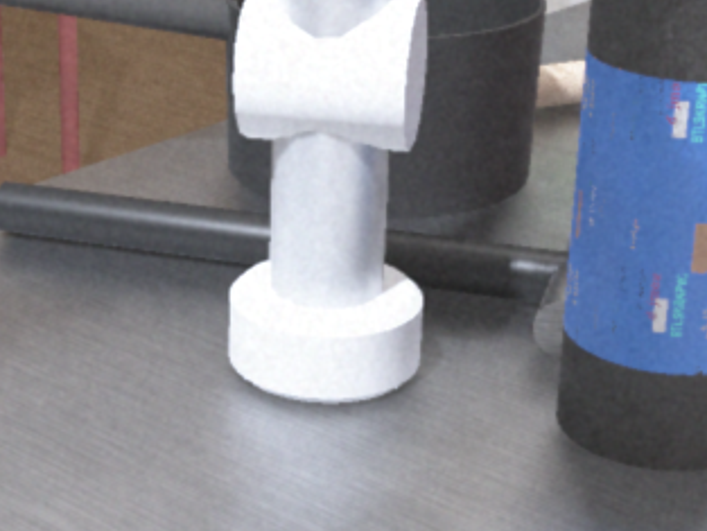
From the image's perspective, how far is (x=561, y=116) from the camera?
106.2 cm

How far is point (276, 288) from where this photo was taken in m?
0.715

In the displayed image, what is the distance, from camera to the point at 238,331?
71.5 centimetres

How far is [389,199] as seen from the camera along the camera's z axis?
0.893 metres

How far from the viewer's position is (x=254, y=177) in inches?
36.34

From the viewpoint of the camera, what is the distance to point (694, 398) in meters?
0.658

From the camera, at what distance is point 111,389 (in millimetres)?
711

